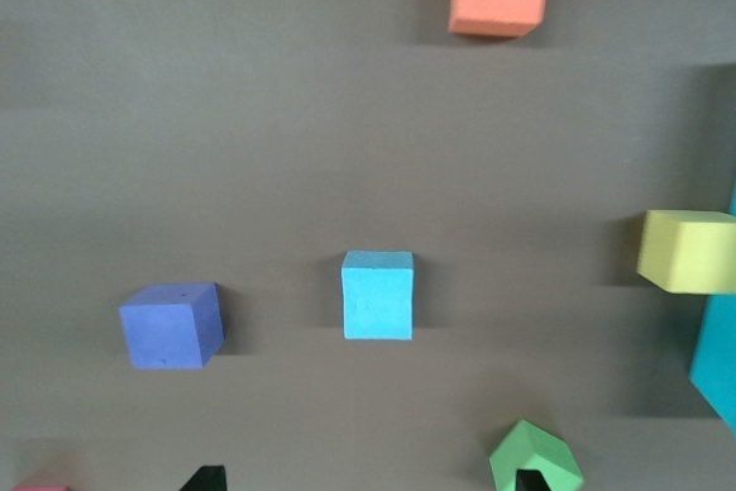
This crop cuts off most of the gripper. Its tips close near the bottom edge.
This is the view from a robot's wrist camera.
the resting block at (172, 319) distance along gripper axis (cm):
25.2
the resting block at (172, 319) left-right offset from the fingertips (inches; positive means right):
-7.3
